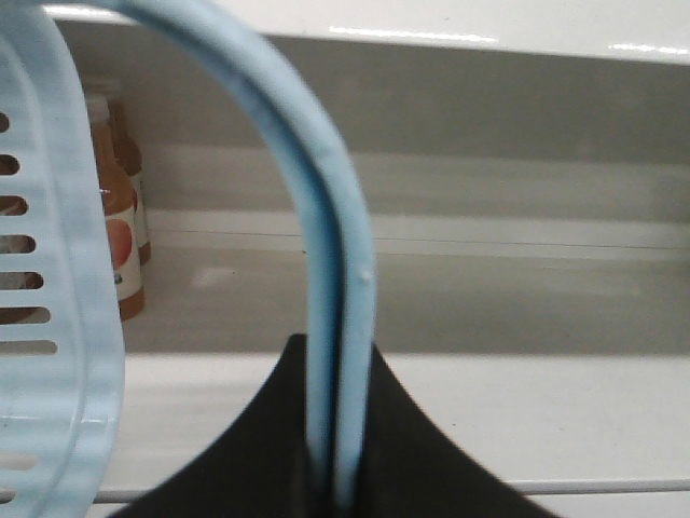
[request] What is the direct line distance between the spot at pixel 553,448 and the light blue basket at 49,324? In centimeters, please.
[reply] That's roughly 32.4 centimeters.
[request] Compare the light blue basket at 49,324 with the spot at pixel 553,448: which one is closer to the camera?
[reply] the light blue basket at 49,324
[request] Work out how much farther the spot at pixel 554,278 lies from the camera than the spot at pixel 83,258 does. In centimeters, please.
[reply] I'd say 35.1 centimeters.
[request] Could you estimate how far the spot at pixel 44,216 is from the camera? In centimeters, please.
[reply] Estimated at 22.4 centimeters.
